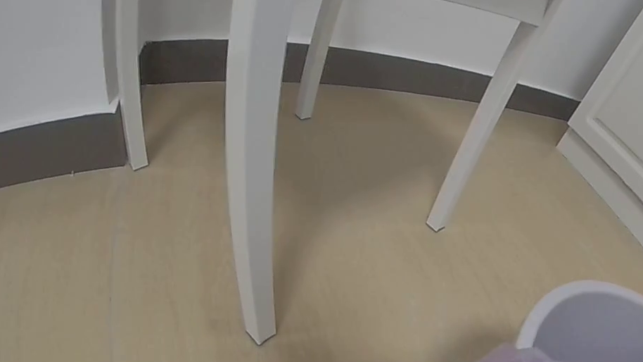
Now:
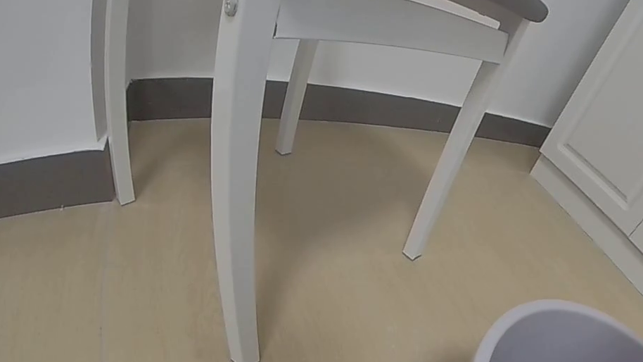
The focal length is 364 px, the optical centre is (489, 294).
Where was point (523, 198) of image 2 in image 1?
[550, 173]
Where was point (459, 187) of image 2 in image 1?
[485, 158]
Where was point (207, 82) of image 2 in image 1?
[226, 45]
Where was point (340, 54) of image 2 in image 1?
[365, 15]
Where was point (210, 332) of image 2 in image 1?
[224, 302]
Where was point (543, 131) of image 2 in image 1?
[571, 104]
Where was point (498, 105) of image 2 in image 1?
[528, 76]
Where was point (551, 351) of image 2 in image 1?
[587, 334]
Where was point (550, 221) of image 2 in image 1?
[577, 197]
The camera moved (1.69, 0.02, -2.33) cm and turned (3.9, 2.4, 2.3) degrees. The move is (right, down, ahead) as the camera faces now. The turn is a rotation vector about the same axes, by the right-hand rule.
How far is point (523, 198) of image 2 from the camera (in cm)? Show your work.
Match in image 1: (550, 173)
Lens distortion: small
Without the rotation = (550, 173) rotated by (-3.9, -2.4, -2.3) degrees = (529, 199)
Shift in x = 529 - 523 = 6 px, too small to triangulate
Estimated depth ≈ 100.7 cm
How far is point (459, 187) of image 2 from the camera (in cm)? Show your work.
Match in image 1: (485, 158)
Lens distortion: small
Without the rotation = (485, 158) rotated by (-3.9, -2.4, -2.3) degrees = (465, 186)
Shift in x = 465 - 459 = 6 px, too small to triangulate
Estimated depth ≈ 88.3 cm
